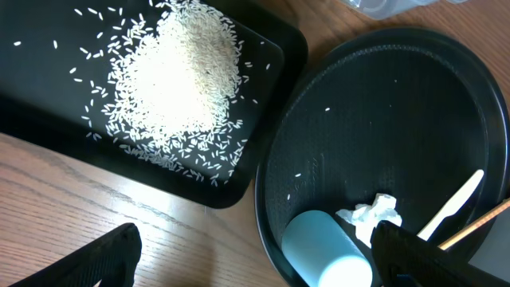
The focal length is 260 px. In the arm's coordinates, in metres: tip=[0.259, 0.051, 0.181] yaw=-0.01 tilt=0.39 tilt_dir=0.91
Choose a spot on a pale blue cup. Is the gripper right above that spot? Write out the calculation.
Pale blue cup: at (323, 254)
Where the gripper would land: (213, 150)
Gap right in the image: about 0.099 m
Gap up in the image: about -0.096 m
Image right, in the arm's axes = (cos(yaw), sin(yaw)) = (cos(-0.01), sin(-0.01)) = (1.000, -0.010)
Image up, in the arm's axes = (-sin(yaw), cos(yaw)) = (0.010, 1.000)
Move = gap right * image right + gap up * image up = 0.099 * (1.000, -0.010) + (-0.096) * (0.010, 1.000) = (0.098, -0.097) m
New position = tip + move = (0.259, 0.051) + (0.098, -0.097) = (0.357, -0.046) m
Distance to move = sqrt(0.098^2 + (-0.097)^2) = 0.138 m
Lined up (within 0.02 m)? 0.138 >= 0.02, so no
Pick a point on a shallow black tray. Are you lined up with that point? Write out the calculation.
Shallow black tray: at (45, 100)
Where the gripper would land: (213, 150)
Gap right in the image: about -0.152 m
Gap up in the image: about 0.051 m
Image right, in the arm's axes = (cos(yaw), sin(yaw)) = (cos(-0.01), sin(-0.01)) = (1.000, -0.010)
Image up, in the arm's axes = (-sin(yaw), cos(yaw)) = (0.010, 1.000)
Move = gap right * image right + gap up * image up = -0.152 * (1.000, -0.010) + 0.051 * (0.010, 1.000) = (-0.151, 0.053) m
New position = tip + move = (0.259, 0.051) + (-0.151, 0.053) = (0.108, 0.104) m
Distance to move = sqrt((-0.151)^2 + 0.053^2) = 0.160 m
Lined up (within 0.02 m)? 0.160 >= 0.02, so no
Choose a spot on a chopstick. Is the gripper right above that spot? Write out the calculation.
Chopstick: at (498, 210)
Where the gripper would land: (213, 150)
Gap right in the image: about 0.387 m
Gap up in the image: about -0.092 m
Image right, in the arm's axes = (cos(yaw), sin(yaw)) = (cos(-0.01), sin(-0.01)) = (1.000, -0.010)
Image up, in the arm's axes = (-sin(yaw), cos(yaw)) = (0.010, 1.000)
Move = gap right * image right + gap up * image up = 0.387 * (1.000, -0.010) + (-0.092) * (0.010, 1.000) = (0.386, -0.096) m
New position = tip + move = (0.259, 0.051) + (0.386, -0.096) = (0.645, -0.045) m
Distance to move = sqrt(0.386^2 + (-0.096)^2) = 0.398 m
Lined up (within 0.02 m)? 0.398 >= 0.02, so no
